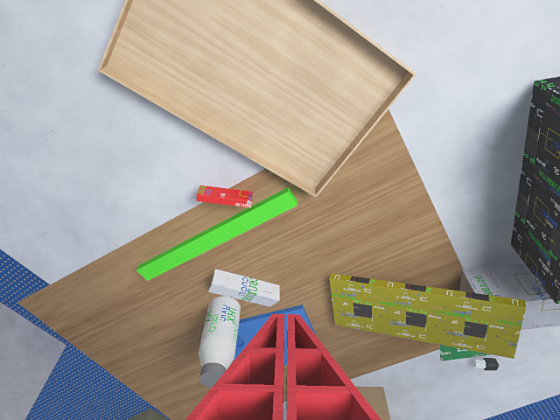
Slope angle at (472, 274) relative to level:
90°
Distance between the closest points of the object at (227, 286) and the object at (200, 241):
0.036 m
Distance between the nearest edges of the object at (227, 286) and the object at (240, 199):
0.115 m
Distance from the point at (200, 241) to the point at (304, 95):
0.212 m
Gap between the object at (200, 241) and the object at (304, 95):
0.015 m
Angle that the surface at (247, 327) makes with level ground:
1°
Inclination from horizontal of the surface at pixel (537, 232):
90°
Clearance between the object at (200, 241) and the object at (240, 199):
0.009 m
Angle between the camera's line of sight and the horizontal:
57°
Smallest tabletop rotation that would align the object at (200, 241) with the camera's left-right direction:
31°
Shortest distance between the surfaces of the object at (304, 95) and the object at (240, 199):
0.041 m
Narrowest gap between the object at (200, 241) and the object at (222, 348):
0.078 m
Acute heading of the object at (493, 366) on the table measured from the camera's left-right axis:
2°
